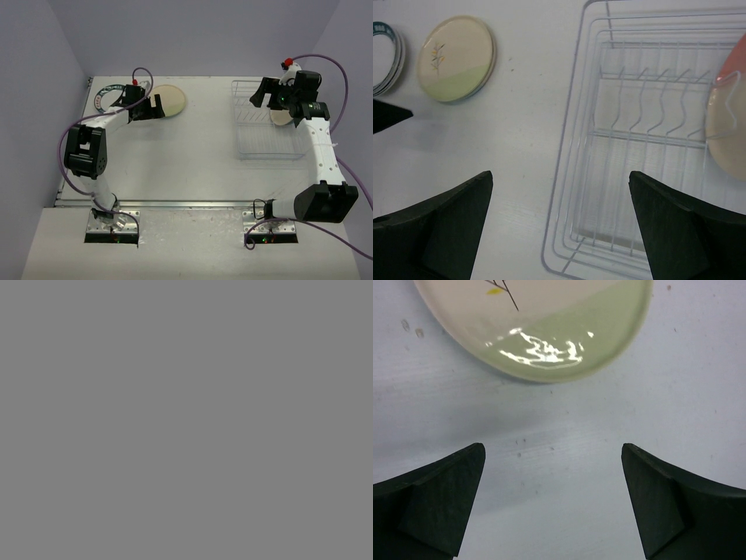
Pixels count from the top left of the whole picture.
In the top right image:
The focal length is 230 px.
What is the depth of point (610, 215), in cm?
39.6
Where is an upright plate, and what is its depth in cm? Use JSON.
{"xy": [728, 128], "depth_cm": 35.0}
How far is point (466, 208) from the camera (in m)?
0.110
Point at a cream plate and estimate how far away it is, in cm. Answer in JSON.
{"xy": [457, 57], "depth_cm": 53.6}
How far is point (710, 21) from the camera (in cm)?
39.2
